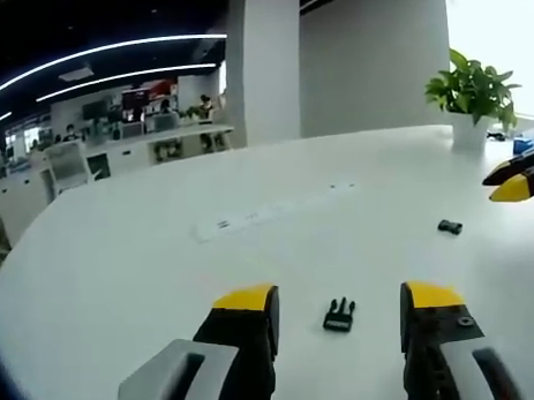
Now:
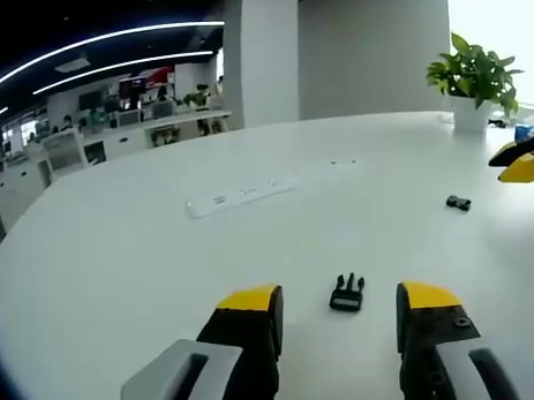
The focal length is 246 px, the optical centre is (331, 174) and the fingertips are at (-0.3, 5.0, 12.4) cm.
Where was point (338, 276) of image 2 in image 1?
[331, 300]
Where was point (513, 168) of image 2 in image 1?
[504, 188]
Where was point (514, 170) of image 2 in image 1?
[505, 190]
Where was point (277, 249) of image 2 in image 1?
[276, 273]
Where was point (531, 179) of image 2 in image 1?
[521, 198]
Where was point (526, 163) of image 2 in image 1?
[517, 183]
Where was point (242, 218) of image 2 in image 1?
[244, 241]
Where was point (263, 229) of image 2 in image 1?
[264, 254]
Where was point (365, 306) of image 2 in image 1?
[354, 327]
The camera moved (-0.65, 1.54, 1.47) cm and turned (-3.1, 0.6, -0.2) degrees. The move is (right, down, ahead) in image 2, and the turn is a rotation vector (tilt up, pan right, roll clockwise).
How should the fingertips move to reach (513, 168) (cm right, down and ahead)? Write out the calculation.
Same point in image 1: (504, 188)
Lens distortion: too large to triangulate
Depth ≈ 21.6 cm
Right of the camera ≈ 20.1 cm
Down from the camera ≈ -0.6 cm
From the fingertips = (right, down, depth) - fingertips = (20.1, -0.6, 21.6) - (-0.3, 5.0, 12.4) = (20.4, -5.6, 9.2) cm
Between the fingers? no
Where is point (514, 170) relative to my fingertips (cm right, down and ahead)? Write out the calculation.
Same point in image 1: (505, 190)
Lens distortion: too large to triangulate
Depth ≈ 21.4 cm
Right of the camera ≈ 20.1 cm
Down from the camera ≈ -0.5 cm
From the fingertips = (right, down, depth) - fingertips = (20.1, -0.5, 21.4) - (-0.3, 5.0, 12.4) = (20.4, -5.5, 9.0) cm
Between the fingers? no
